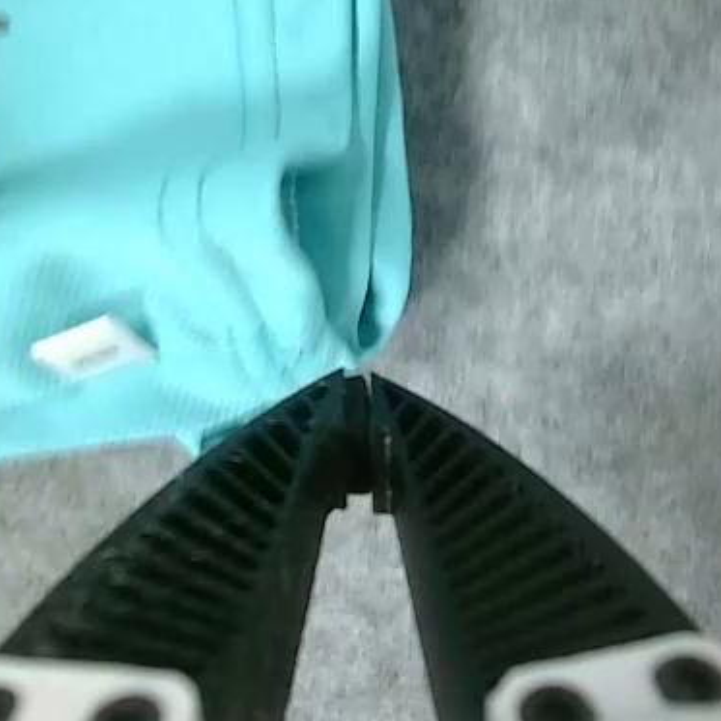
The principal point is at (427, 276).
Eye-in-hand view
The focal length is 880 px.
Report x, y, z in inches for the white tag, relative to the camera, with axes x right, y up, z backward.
(-2.6, -0.5, -6.7)

